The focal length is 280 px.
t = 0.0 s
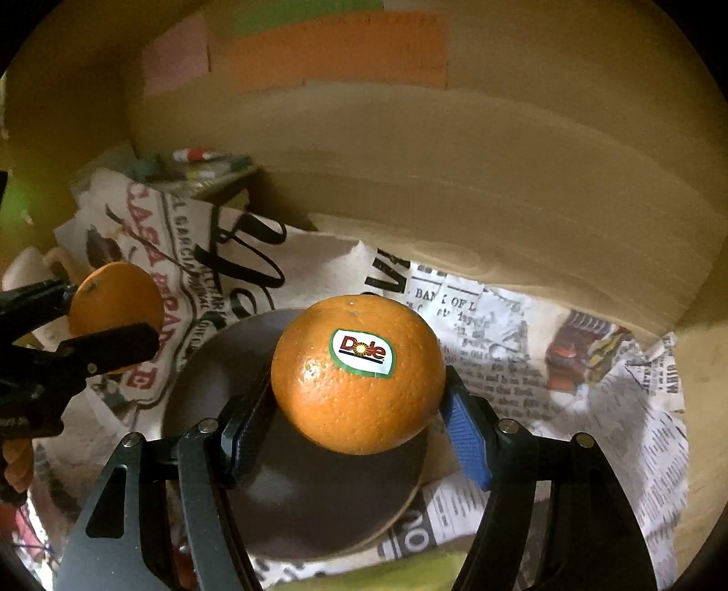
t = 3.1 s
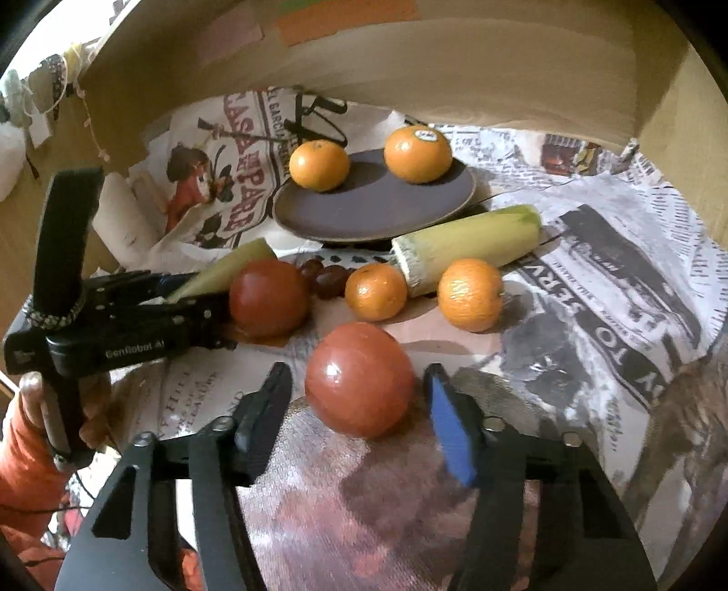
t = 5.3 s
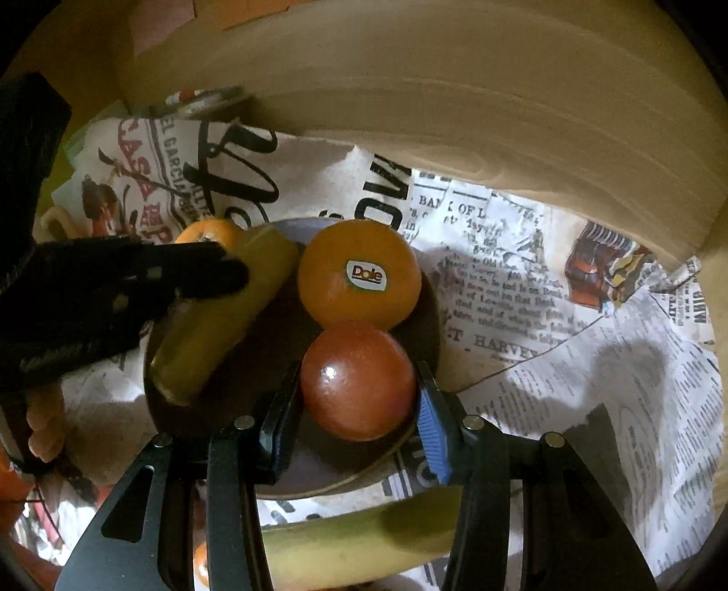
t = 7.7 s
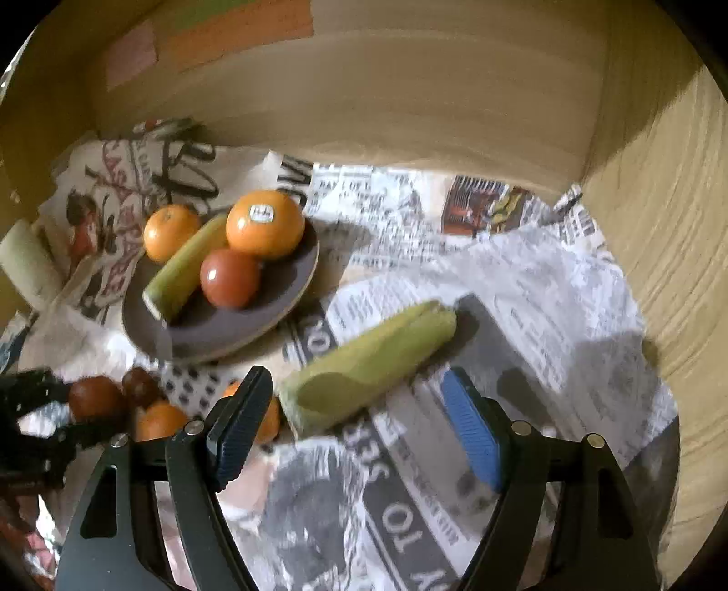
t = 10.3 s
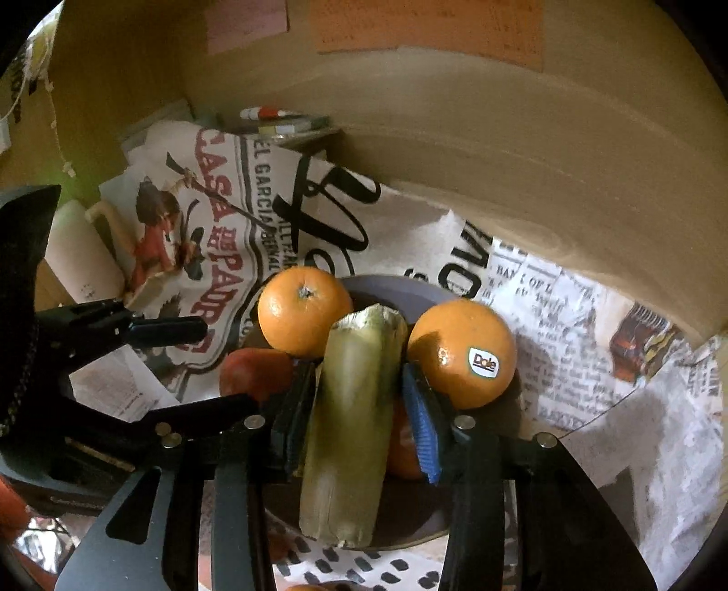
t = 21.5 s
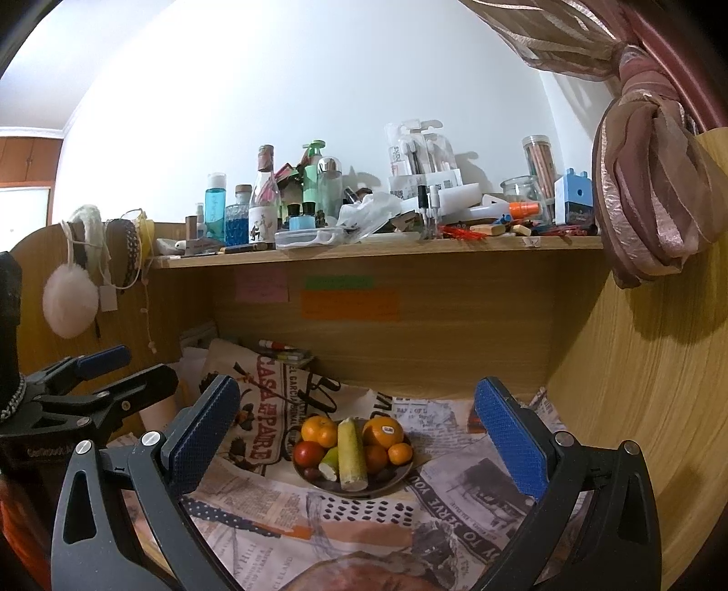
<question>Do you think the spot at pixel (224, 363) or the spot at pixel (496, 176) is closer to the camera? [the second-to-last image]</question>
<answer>The spot at pixel (224, 363).</answer>
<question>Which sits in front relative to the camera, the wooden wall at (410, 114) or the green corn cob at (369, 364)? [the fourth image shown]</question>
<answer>The green corn cob.</answer>
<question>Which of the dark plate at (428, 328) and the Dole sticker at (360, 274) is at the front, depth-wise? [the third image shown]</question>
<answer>The Dole sticker.</answer>
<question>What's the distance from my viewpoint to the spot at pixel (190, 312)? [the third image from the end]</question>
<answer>~204 mm.</answer>
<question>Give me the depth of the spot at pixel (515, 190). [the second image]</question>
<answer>~232 mm.</answer>
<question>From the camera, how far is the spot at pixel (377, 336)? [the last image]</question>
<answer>~559 mm.</answer>
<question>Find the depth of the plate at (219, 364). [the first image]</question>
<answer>~208 mm.</answer>
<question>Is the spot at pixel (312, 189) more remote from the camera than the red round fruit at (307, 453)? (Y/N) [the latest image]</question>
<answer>Y.</answer>
